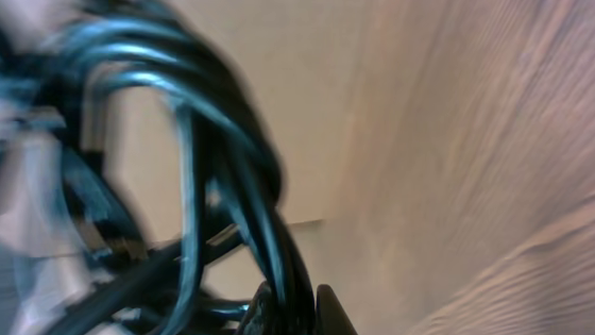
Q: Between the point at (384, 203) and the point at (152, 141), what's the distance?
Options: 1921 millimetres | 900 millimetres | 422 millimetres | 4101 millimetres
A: 422 millimetres
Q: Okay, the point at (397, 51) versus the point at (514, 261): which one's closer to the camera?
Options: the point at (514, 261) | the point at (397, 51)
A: the point at (514, 261)
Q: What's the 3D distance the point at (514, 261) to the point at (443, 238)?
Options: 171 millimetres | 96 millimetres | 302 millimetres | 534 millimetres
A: 96 millimetres
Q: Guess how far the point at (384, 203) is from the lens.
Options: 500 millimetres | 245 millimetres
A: 500 millimetres
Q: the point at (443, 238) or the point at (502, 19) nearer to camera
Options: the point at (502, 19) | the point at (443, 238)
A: the point at (502, 19)
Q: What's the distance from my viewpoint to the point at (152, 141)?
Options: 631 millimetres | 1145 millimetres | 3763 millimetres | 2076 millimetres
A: 631 millimetres
